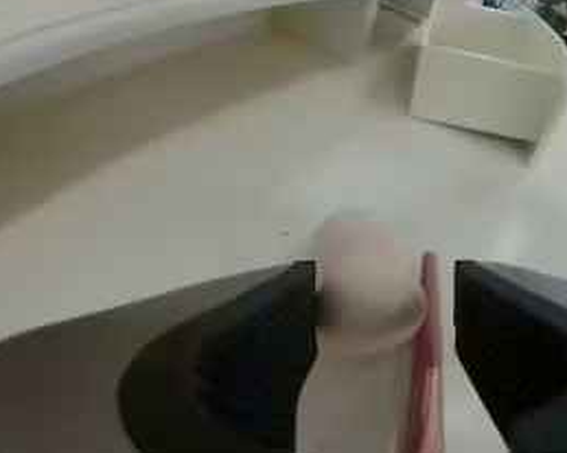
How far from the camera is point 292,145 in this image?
188 millimetres

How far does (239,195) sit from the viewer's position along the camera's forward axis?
0.17 m

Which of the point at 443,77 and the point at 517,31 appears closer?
the point at 443,77

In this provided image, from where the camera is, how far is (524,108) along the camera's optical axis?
167 mm

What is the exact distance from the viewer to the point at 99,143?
7.00 inches

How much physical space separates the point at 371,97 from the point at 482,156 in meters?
0.09

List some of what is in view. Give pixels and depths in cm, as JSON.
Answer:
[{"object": "drawer", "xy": [484, 97], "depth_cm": 17.4}, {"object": "thin pink stick", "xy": [423, 412], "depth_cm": 10.7}]

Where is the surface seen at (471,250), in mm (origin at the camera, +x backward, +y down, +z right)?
(-152, 17, 91)

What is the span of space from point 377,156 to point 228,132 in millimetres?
88

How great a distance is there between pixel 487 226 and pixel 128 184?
185 millimetres

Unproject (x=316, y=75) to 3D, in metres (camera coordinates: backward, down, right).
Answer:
(-0.231, -0.112, 0.021)

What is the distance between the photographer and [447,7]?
0.777 ft

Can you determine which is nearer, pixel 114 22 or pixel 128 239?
pixel 114 22

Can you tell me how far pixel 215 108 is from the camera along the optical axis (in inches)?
7.92

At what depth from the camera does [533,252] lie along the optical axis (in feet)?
0.49

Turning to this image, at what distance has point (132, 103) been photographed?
0.20m

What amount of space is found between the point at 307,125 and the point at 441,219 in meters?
0.10

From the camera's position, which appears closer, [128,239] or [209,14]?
[209,14]
